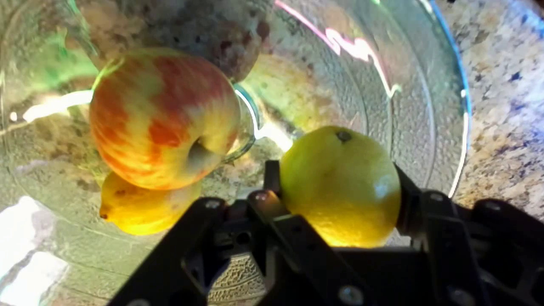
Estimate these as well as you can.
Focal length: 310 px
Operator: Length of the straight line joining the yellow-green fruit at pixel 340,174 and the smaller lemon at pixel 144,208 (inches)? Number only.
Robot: 5.5
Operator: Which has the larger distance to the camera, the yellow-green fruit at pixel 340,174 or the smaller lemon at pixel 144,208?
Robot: smaller lemon
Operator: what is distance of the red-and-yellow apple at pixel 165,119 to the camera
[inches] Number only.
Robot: 5.8
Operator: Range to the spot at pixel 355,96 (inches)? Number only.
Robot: 9.1
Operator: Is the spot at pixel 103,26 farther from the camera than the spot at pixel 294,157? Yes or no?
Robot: yes
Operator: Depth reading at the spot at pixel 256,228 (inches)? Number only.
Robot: 4.4
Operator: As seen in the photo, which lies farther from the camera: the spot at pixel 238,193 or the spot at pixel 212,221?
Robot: spot at pixel 238,193
